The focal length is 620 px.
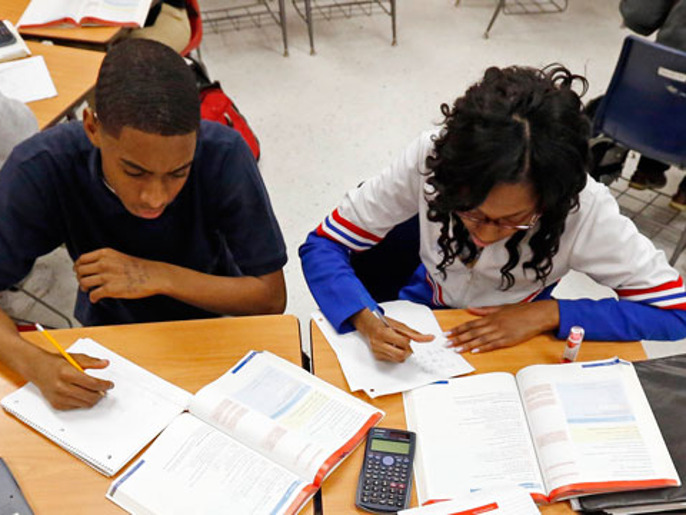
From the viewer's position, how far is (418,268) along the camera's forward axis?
1.54 meters

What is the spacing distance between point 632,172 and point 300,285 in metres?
1.67

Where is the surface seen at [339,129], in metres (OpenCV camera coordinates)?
(-0.02, -0.65, 3.18)

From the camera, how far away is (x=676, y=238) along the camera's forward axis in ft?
8.61

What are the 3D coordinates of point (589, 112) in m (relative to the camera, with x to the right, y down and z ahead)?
(1.01, -0.60, 2.58)

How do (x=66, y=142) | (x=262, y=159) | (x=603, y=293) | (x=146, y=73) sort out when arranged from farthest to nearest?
1. (x=262, y=159)
2. (x=603, y=293)
3. (x=66, y=142)
4. (x=146, y=73)

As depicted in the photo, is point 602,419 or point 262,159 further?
point 262,159

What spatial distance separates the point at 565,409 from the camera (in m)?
1.07

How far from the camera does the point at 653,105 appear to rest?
2153 mm

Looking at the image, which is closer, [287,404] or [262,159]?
[287,404]

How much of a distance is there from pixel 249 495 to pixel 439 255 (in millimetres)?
661

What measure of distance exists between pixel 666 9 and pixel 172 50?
2161 millimetres

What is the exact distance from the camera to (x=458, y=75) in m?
3.60

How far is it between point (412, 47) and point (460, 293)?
2790 millimetres

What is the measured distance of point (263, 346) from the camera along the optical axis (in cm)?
122

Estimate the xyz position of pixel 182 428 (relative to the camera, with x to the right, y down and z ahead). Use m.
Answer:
(-0.28, 0.29, 1.06)

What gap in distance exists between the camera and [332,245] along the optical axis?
1411mm

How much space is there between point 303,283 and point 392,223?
106 cm

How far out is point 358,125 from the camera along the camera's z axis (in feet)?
10.5

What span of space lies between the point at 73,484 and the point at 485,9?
4101 millimetres

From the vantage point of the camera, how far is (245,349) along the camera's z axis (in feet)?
3.99

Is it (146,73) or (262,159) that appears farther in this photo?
(262,159)

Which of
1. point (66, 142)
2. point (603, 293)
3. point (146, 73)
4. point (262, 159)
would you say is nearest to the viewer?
point (146, 73)
